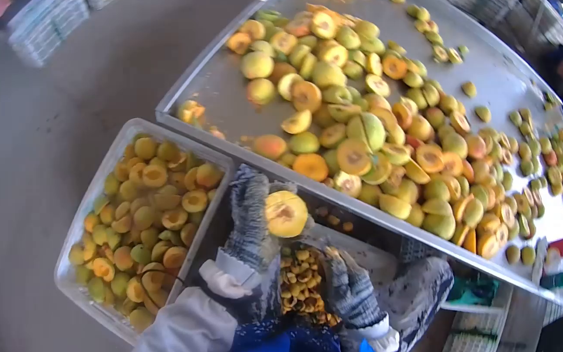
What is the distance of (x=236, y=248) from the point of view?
331mm

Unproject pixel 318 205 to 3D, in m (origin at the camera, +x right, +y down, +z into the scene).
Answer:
(0.130, 0.105, 0.934)

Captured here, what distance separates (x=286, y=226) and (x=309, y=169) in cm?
15.8

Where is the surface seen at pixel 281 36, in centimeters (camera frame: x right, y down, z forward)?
(-0.2, -32.9, 57.1)

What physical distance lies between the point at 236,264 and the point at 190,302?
0.265ft

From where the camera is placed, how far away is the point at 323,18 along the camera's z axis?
56.5 centimetres

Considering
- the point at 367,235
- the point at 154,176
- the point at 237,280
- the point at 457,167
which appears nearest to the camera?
the point at 237,280

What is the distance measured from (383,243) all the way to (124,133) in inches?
35.32

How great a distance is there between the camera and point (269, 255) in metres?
0.355

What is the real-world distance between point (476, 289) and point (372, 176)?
0.549 m

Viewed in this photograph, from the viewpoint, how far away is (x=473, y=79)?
70.6 centimetres

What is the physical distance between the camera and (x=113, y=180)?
0.657 metres

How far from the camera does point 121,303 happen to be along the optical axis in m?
0.579

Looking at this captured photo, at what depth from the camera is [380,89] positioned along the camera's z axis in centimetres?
59.7

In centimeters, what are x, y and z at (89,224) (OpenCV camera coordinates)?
(-54.7, 12.9, 60.6)

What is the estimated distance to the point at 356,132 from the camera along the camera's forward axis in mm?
480

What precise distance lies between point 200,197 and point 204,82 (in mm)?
278

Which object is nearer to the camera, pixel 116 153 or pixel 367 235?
pixel 116 153

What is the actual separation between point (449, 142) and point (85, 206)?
0.964 meters

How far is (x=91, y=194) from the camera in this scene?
61.9 centimetres

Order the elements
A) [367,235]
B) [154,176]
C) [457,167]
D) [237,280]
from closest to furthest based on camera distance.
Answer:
[237,280] < [457,167] < [154,176] < [367,235]
